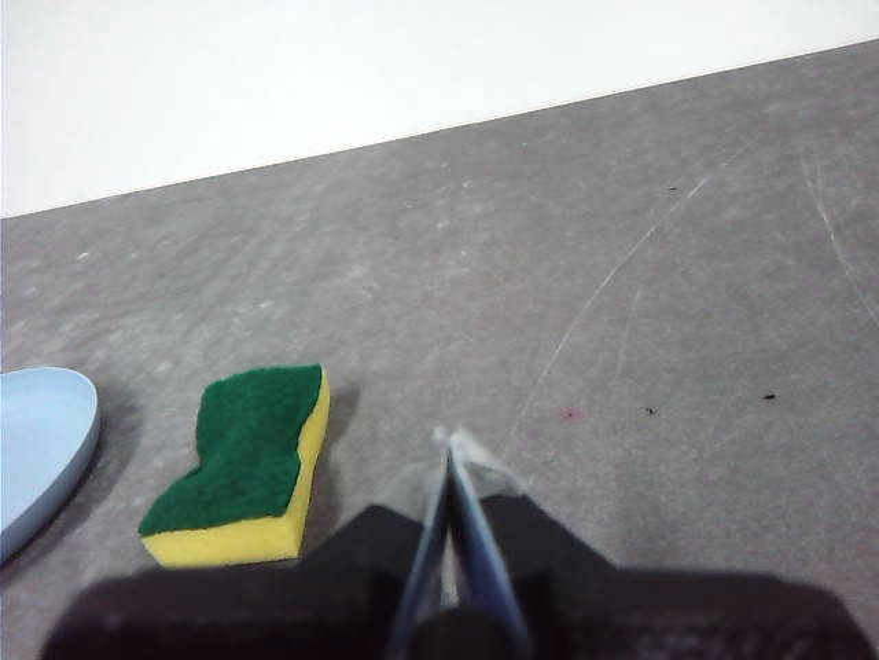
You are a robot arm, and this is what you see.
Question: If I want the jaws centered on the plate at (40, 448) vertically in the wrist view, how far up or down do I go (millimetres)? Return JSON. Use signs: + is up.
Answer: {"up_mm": -128}

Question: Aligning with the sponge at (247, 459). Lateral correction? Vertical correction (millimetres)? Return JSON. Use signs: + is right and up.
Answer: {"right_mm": -91, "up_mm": -84}

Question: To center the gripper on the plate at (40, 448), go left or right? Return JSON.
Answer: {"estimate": "left"}

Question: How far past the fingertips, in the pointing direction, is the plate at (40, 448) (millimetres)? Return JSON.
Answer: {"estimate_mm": 204}

